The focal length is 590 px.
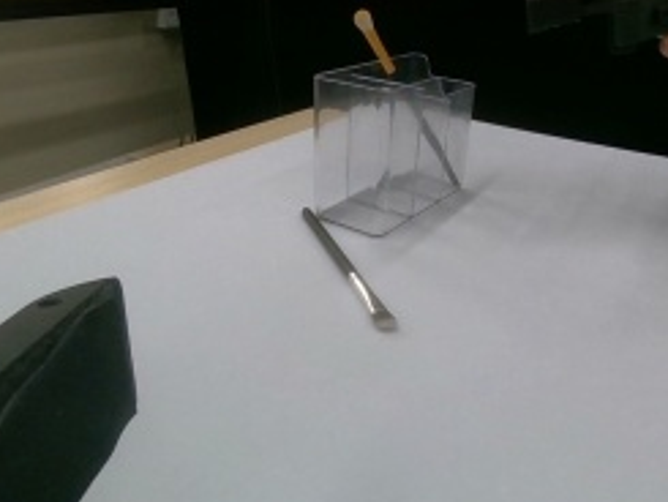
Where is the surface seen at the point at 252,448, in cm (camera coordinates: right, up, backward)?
(-3.3, -8.0, -23.8)

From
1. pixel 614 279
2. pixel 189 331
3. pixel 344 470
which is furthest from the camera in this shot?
pixel 614 279

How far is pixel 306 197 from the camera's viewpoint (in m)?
0.466

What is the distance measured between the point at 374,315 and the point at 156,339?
0.370ft

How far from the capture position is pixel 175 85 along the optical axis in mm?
1846

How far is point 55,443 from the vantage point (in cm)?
7.3

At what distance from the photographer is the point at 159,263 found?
370 millimetres

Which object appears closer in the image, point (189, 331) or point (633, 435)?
point (633, 435)

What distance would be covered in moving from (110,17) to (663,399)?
1.683m

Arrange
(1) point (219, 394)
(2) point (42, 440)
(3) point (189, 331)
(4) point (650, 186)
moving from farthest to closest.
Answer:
(4) point (650, 186), (3) point (189, 331), (1) point (219, 394), (2) point (42, 440)

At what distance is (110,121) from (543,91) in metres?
1.205

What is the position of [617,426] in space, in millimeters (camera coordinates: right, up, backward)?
(123, -76, -249)

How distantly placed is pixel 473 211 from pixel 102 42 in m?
1.465

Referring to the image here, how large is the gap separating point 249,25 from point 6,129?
2.124 feet

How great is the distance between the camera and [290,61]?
1.493m

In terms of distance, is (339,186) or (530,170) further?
(530,170)

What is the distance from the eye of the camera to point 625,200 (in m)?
0.468

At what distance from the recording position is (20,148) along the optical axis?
1.522 m

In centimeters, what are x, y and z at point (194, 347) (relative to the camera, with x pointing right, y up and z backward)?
(-6.8, -4.8, -29.6)

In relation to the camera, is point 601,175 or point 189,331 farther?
point 601,175

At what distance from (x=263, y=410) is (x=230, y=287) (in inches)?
4.13

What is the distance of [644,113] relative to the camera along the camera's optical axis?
0.922 meters

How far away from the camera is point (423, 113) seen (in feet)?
1.301
